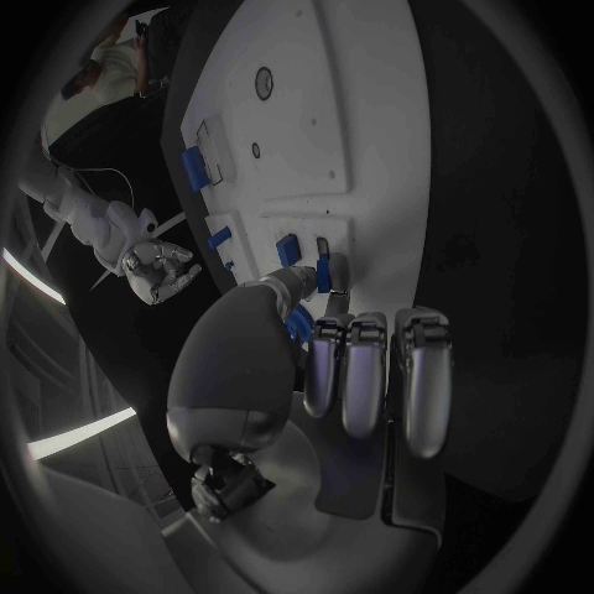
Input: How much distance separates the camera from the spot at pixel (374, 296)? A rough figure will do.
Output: 6 inches.
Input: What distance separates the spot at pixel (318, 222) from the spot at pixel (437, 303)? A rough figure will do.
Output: 4 inches.
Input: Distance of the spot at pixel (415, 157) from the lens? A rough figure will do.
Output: 3 inches.
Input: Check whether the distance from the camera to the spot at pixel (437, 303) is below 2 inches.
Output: No.
